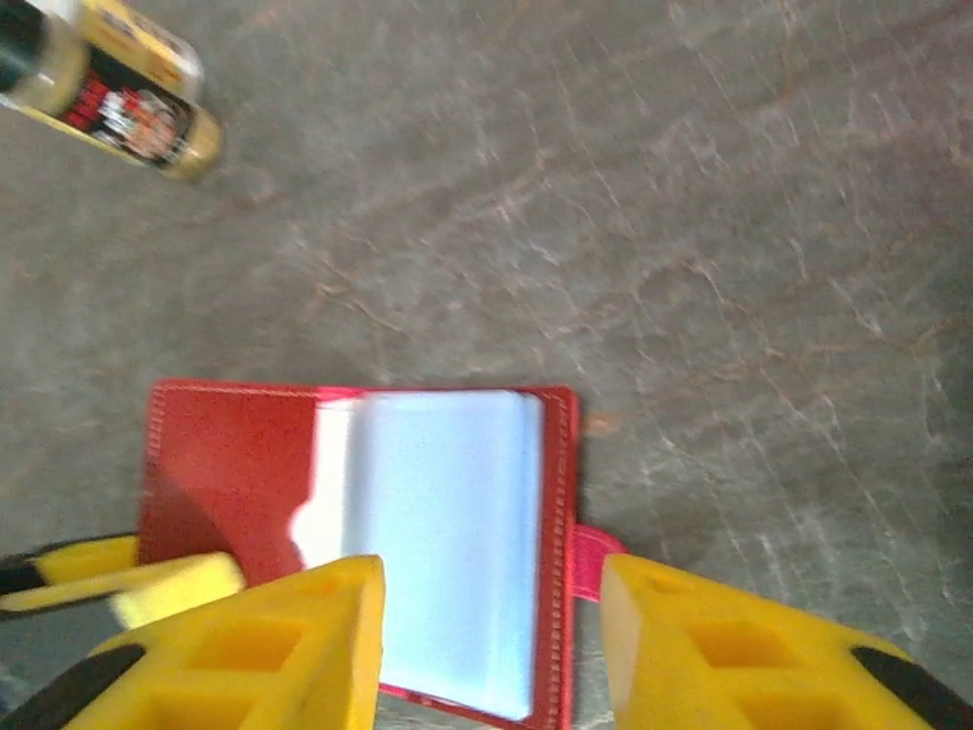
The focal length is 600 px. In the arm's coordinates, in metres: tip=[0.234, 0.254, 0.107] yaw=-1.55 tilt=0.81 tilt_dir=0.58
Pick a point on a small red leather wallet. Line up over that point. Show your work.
Small red leather wallet: pixel (231, 452)
Where the gripper would land: (649, 537)
Offset right in the picture ~ -0.139 m
Offset up in the picture ~ 0.028 m
Picture right, in the arm's axes = (cos(yaw), sin(yaw)) = (cos(-1.55), sin(-1.55)) = (0.021, -1.000)
Picture up, in the arm's axes = (-sin(yaw), cos(yaw)) = (1.000, 0.021)
Move = offset right * picture right + offset up * picture up = -0.139 * (0.021, -1.000) + 0.028 * (1.000, 0.021) = (0.025, 0.140) m
Target = tip + move = (0.234, 0.254) + (0.025, 0.140) = (0.259, 0.394) m
Distance to move = sqrt(0.025**2 + 0.140**2) = 0.142 m
Lined up before the move (within 0.02 m)? 0.142 >= 0.02, so no
